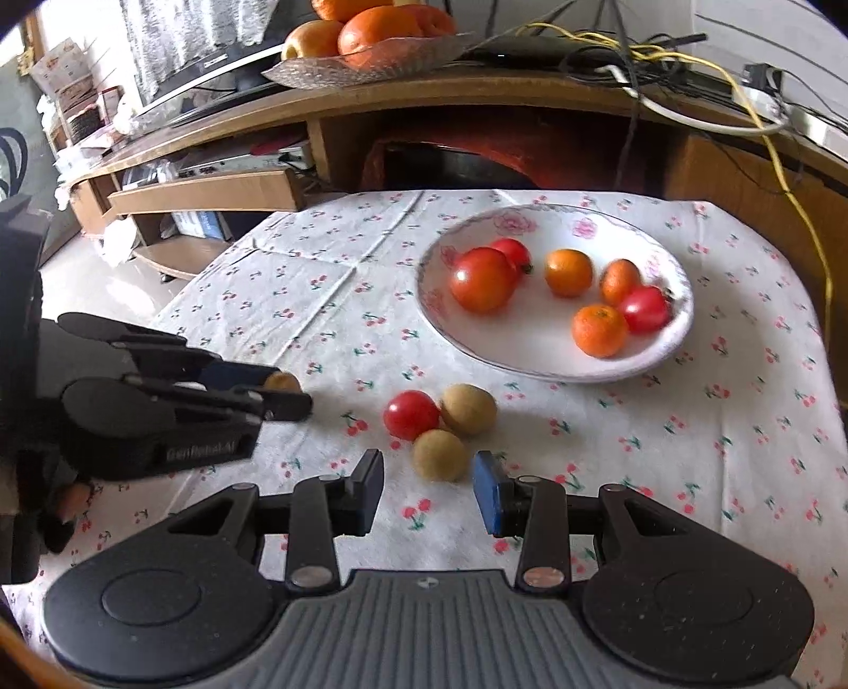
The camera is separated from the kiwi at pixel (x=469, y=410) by 195 millimeters.
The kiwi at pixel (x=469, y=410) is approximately 28 millimeters in width.
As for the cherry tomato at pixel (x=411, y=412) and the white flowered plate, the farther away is the white flowered plate.
